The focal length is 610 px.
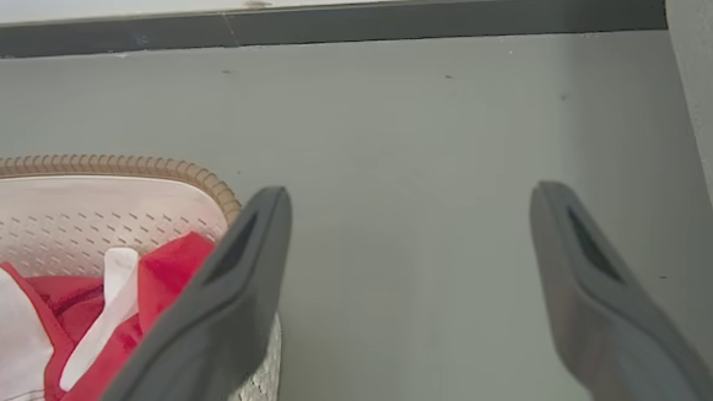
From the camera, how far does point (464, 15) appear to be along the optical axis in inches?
21.24

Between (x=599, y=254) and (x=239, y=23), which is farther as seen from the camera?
(x=239, y=23)

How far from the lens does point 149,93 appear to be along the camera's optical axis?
602mm

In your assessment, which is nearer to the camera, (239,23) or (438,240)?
(438,240)

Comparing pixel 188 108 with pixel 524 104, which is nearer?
pixel 524 104

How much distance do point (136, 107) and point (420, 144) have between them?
284 millimetres

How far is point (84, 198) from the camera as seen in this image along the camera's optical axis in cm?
38.0

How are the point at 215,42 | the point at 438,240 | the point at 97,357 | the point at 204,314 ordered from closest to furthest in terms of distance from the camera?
1. the point at 204,314
2. the point at 97,357
3. the point at 438,240
4. the point at 215,42

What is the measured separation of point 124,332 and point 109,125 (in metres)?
0.277

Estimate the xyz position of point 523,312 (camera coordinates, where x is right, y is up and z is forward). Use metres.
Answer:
(0.116, -0.077, 0.418)

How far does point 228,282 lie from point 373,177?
1.371ft

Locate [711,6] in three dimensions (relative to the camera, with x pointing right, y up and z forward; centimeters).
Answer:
(18.6, 10.2, 30.7)

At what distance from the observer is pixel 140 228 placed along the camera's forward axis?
0.404 meters

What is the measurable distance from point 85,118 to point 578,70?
0.469m

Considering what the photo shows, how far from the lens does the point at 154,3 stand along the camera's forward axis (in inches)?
22.90

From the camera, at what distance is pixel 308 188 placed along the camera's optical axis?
507mm

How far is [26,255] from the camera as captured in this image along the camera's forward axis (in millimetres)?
443

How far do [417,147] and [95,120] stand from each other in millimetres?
321

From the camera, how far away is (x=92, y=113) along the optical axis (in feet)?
1.977

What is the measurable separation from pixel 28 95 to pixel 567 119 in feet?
1.757

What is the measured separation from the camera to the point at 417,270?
0.450 metres

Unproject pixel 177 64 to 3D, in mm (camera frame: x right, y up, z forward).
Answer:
(-182, 139, 618)

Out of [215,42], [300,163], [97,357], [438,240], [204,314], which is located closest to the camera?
[204,314]
